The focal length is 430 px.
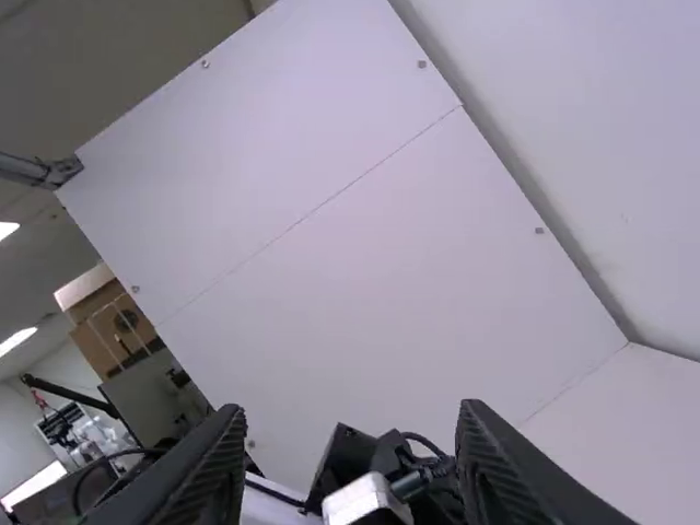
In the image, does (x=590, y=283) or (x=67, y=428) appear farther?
(x=67, y=428)

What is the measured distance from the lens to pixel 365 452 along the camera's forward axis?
334mm

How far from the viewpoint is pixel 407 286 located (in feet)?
2.841

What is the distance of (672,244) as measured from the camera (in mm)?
636

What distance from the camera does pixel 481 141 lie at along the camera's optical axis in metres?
0.861

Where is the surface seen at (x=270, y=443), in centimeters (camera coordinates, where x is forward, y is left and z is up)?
(87.1, 16.5, -35.9)

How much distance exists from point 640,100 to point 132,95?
2.434 metres

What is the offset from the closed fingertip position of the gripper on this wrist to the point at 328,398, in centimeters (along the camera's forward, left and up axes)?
(77.6, 4.7, -23.1)

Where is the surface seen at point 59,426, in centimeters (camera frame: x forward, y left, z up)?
(327.4, 225.2, -122.2)

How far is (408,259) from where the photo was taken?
0.864 metres

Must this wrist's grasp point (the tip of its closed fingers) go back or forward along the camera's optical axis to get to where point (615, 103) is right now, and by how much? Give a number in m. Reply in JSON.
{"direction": "forward", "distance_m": 0.474}

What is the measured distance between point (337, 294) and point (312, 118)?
354 mm

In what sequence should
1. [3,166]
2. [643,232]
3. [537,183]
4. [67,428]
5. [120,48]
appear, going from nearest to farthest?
1. [643,232]
2. [3,166]
3. [537,183]
4. [120,48]
5. [67,428]

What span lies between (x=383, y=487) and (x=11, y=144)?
267.6cm

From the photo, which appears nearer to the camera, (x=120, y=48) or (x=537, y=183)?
(x=537, y=183)

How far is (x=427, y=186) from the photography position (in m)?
0.861

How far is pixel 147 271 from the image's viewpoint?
856 mm

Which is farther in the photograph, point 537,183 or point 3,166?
point 537,183

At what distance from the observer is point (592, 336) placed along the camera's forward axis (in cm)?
87.7

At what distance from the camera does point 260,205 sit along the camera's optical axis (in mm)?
855

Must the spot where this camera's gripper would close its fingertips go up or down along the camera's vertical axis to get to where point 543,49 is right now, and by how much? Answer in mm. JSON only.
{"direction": "up", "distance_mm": 356}

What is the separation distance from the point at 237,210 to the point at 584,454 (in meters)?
0.757

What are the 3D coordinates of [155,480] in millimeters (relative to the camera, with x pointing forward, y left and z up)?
(62, 29, -31)

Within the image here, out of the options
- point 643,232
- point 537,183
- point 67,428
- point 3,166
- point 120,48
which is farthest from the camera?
point 67,428

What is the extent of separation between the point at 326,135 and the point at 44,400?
3837 mm

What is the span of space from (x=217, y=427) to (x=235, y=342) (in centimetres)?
81.5

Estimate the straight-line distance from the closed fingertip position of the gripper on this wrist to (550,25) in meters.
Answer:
0.672
